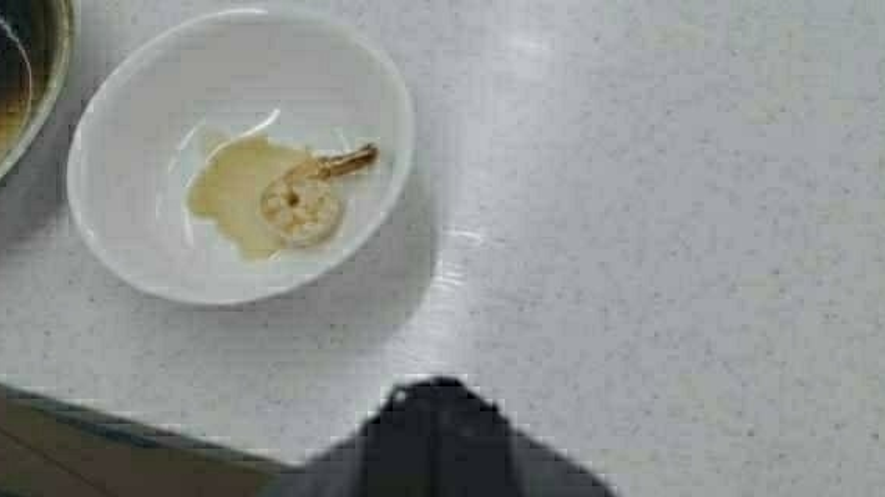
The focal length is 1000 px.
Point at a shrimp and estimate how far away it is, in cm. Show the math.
Location: (299, 203)
Edges: (276, 232), (361, 148)
Size in pixels = √((361 − 276)² + (232 − 148)²) = 120 px
Actual size ≈ 5.1 cm
Distance = focal length × actual size ÷ size in pixels = 1000 × 5.1 ÷ 120 = 42.5 cm
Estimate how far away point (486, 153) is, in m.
0.440
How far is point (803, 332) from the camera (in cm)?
39.9
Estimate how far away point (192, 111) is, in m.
0.437
